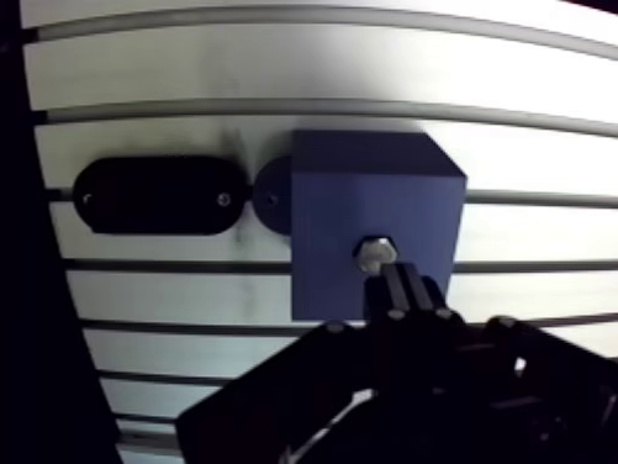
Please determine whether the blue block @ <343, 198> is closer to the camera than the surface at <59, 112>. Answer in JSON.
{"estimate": true}
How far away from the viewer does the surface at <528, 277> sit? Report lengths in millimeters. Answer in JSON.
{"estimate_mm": 300}
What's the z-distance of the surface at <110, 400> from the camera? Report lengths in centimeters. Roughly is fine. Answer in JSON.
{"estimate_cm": 34}
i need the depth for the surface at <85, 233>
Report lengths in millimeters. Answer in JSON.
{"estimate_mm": 277}
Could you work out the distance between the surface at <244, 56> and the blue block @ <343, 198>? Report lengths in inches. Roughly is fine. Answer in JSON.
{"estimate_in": 4}
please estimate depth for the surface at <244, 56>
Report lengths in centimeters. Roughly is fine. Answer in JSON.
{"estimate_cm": 23}
